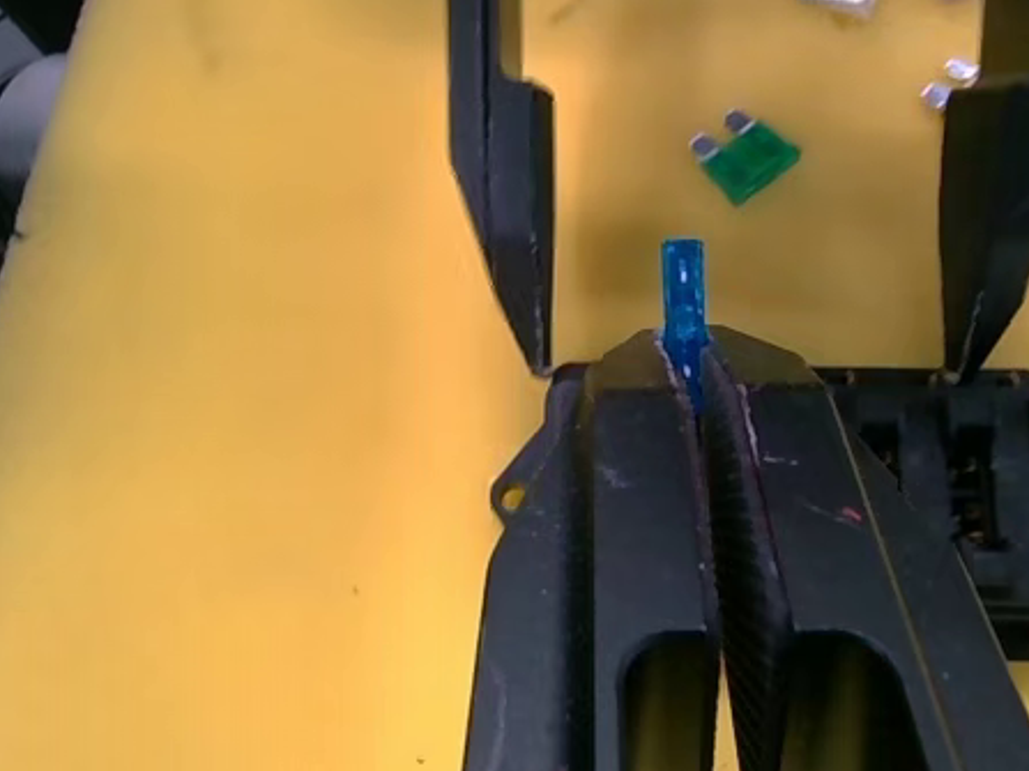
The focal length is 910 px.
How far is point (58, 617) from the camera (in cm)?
16.3
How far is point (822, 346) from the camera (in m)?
0.182
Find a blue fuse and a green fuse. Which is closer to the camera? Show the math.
Blue fuse: pixel (680, 300), depth ≈ 10.2 cm
Green fuse: pixel (744, 164), depth ≈ 19.5 cm
Compare the depths: 10.2 < 19.5
Closer: blue fuse
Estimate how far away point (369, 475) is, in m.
0.172
